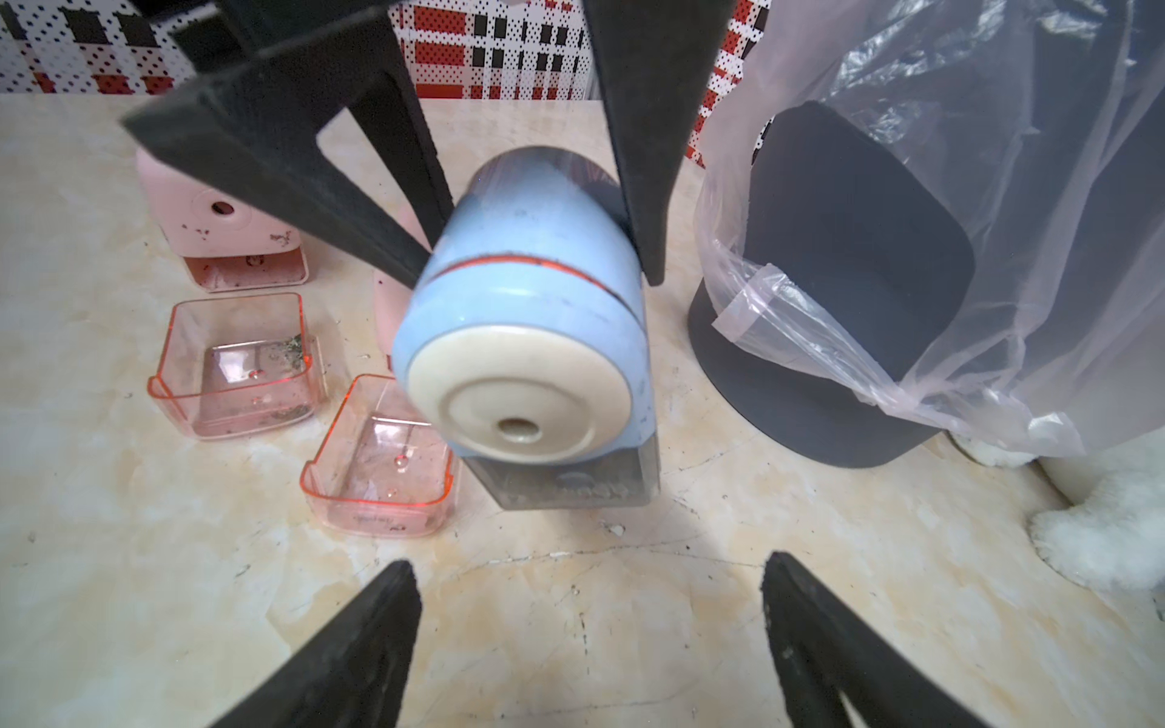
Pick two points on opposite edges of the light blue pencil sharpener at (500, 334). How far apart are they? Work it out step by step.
Actual size ≈ 5.2 cm
Endpoints: (393, 345), (645, 320)
Apparent size = √((645 − 393)² + (345 − 320)²) = 253 px
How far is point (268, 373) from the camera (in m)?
0.217
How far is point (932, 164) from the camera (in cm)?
13.6
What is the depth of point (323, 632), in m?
0.071
